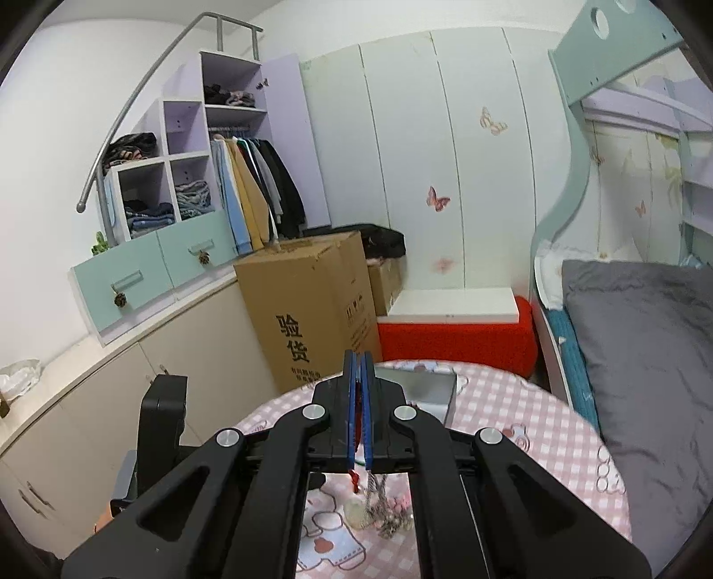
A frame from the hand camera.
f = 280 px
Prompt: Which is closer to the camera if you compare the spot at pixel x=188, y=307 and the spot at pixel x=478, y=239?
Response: spot at pixel x=188, y=307

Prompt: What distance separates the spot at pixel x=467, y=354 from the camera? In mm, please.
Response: 1189

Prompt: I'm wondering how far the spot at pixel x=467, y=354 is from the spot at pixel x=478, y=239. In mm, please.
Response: 587

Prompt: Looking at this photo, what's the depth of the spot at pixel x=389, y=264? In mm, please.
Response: 1369

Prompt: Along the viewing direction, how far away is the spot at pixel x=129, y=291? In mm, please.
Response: 730

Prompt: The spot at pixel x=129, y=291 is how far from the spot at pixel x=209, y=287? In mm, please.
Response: 349

